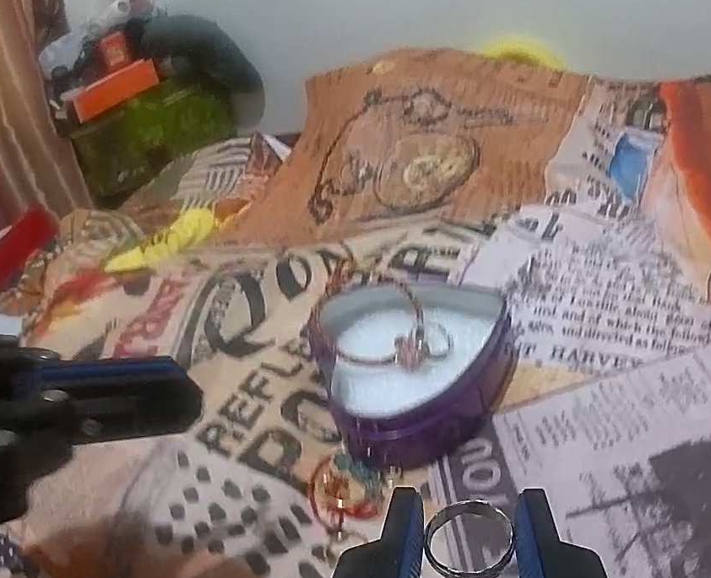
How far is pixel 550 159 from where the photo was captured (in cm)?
51.2

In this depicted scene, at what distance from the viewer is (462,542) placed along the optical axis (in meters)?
0.17

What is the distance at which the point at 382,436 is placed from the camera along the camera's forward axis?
0.681 ft

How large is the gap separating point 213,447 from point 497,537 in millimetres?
140

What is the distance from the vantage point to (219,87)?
173.6 cm

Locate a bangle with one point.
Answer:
[377,348]

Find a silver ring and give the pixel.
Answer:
[469,530]

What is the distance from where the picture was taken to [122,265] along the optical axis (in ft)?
2.19

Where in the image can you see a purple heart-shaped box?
[423, 403]

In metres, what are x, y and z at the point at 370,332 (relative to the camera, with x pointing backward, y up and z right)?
(-0.266, -0.022, 0.008)

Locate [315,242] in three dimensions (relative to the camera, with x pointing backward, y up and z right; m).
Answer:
(-0.591, 0.053, -0.046)

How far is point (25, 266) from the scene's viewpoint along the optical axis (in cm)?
96.8

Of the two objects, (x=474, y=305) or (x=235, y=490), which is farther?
(x=474, y=305)

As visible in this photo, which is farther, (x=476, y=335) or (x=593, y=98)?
(x=593, y=98)

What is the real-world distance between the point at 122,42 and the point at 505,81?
126.8cm

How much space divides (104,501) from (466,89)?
25.32 inches

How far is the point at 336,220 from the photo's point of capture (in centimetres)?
60.5

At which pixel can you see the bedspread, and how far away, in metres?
(689, 429), 0.187 metres

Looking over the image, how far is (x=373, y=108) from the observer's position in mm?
670

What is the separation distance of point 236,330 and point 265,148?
81.7 centimetres

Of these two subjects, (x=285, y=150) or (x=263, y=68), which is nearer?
(x=285, y=150)
